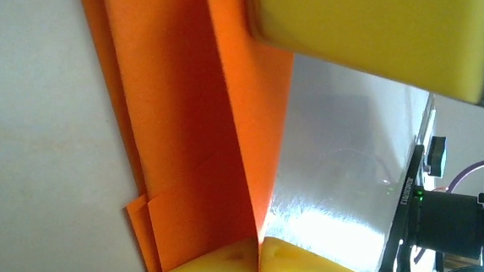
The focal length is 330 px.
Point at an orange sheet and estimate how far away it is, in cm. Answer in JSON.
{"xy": [199, 102], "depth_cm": 7.1}
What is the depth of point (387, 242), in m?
0.298
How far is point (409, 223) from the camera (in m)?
0.330
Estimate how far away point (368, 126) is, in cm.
22.3
